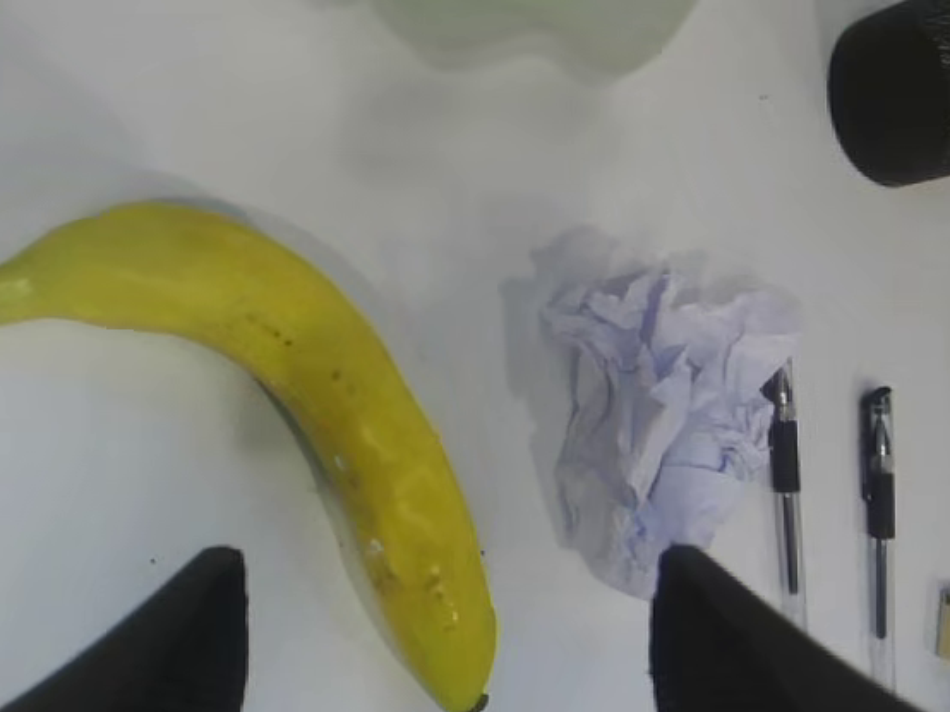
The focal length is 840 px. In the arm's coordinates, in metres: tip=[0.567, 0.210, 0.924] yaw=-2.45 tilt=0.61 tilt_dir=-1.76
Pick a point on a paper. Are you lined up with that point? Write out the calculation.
Paper: at (678, 350)
Spot straight below the gripper: (209, 490)
Offset right in the picture ≈ 0.139 m
Offset up in the picture ≈ 0.044 m
Picture right, in the arm's axes = (cos(yaw), sin(yaw)) = (cos(-2.45), sin(-2.45)) = (-0.770, -0.638)
Picture up, in the arm's axes = (-sin(yaw), cos(yaw)) = (0.638, -0.770)
Move = offset right × picture right + offset up × picture up = 0.139 × (-0.770, -0.638) + 0.044 × (0.638, -0.770) = (-0.079, -0.123) m
New position = tip + move = (0.567, 0.210) + (-0.079, -0.123) = (0.488, 0.087) m
Length of the move = √((-0.079)² + (-0.123)²) = 0.146 m
Lined up (within 0.02 m)? 0.146 ≥ 0.02, so no
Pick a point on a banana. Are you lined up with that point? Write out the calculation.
Banana: at (148, 266)
Spot straight below the gripper: (209, 490)
Offset right in the picture ≈ -0.023 m
Offset up in the picture ≈ 0.060 m
Picture right, in the arm's axes = (cos(yaw), sin(yaw)) = (cos(-2.45), sin(-2.45)) = (-0.770, -0.638)
Picture up, in the arm's axes = (-sin(yaw), cos(yaw)) = (0.638, -0.770)
Move = offset right × picture right + offset up × picture up = -0.023 × (-0.770, -0.638) + 0.060 × (0.638, -0.770) = (0.056, -0.032) m
New position = tip + move = (0.567, 0.210) + (0.056, -0.032) = (0.623, 0.178) m
Length of the move = √(0.056² + (-0.032)²) = 0.064 m
Lined up (within 0.02 m)? 0.064 ≥ 0.02, so no
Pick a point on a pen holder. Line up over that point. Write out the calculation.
Pen holder: at (906, 72)
Spot straight below the gripper: (209, 490)
Offset right in the picture ≈ 0.274 m
Offset up in the picture ≈ 0.163 m
Picture right, in the arm's axes = (cos(yaw), sin(yaw)) = (cos(-2.45), sin(-2.45)) = (-0.770, -0.638)
Picture up, in the arm's axes = (-sin(yaw), cos(yaw)) = (0.638, -0.770)
Move = offset right × picture right + offset up × picture up = 0.274 × (-0.770, -0.638) + 0.163 × (0.638, -0.770) = (-0.107, -0.300) m
New position = tip + move = (0.567, 0.210) + (-0.107, -0.300) = (0.460, -0.090) m
Length of the move = √((-0.107)² + (-0.300)²) = 0.319 m
Lined up before moving (within 0.02 m)? 0.319 ≥ 0.02, so no
